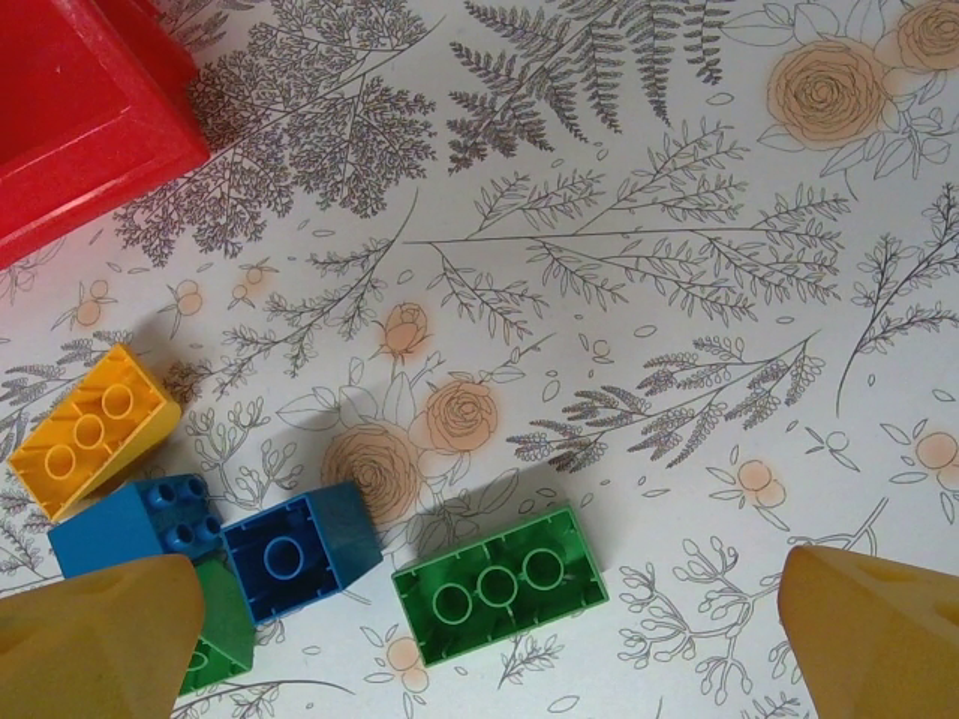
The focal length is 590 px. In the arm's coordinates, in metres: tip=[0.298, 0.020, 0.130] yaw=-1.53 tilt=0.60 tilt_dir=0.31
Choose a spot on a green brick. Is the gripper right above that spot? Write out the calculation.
Green brick: pixel (517, 580)
Spot straight below the gripper: (544, 508)
Error right in the picture ≈ -0.010 m
Error up in the picture ≈ -0.024 m
Picture right, in the arm's axes = (cos(yaw), sin(yaw)) = (cos(-1.53), sin(-1.53)) = (0.041, -0.999)
Picture up, in the arm's axes = (-sin(yaw), cos(yaw)) = (0.999, 0.041)
Move = error right * picture right + error up * picture up = -0.010 * (0.041, -0.999) + (-0.024) * (0.999, 0.041) = (-0.024, 0.009) m
Goal = tip + move = (0.298, 0.020) + (-0.024, 0.009) = (0.274, 0.029) m
Distance to move = sqrt((-0.024)^2 + 0.009^2) = 0.026 m
Lined up (within 0.02 m)? 0.026 >= 0.02, so no
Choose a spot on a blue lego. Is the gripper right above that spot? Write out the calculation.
Blue lego: pixel (297, 553)
Spot straight below the gripper: (544, 508)
Error right in the picture ≈ -0.079 m
Error up in the picture ≈ -0.013 m
Picture right, in the arm's axes = (cos(yaw), sin(yaw)) = (cos(-1.53), sin(-1.53)) = (0.041, -0.999)
Picture up, in the arm's axes = (-sin(yaw), cos(yaw)) = (0.999, 0.041)
Move = error right * picture right + error up * picture up = -0.079 * (0.041, -0.999) + (-0.013) * (0.999, 0.041) = (-0.016, 0.078) m
Goal = tip + move = (0.298, 0.020) + (-0.016, 0.078) = (0.282, 0.098) m
Distance to move = sqrt((-0.016)^2 + 0.078^2) = 0.080 m
Lined up (within 0.02 m)? 0.080 >= 0.02, so no
